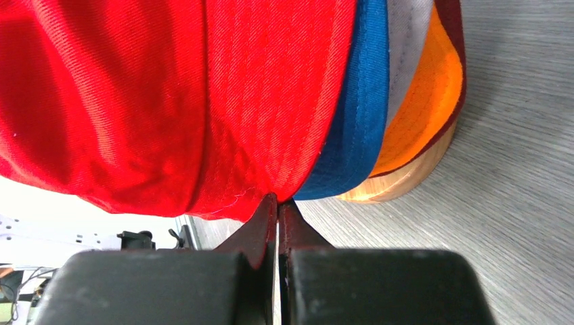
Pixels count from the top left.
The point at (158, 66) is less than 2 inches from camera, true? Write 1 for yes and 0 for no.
0
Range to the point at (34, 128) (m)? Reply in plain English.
The camera is separated from the point at (34, 128) by 0.101 metres.
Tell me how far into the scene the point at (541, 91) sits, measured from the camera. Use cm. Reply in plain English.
In this image, the depth of the point at (541, 91) is roughly 17.0 centimetres.
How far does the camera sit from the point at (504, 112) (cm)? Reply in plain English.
The camera is separated from the point at (504, 112) by 18.4 centimetres.
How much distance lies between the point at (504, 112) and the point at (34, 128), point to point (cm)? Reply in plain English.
A string stretched from the point at (504, 112) to the point at (34, 128) would measure 24.3 centimetres.
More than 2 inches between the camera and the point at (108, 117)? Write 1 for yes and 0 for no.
1
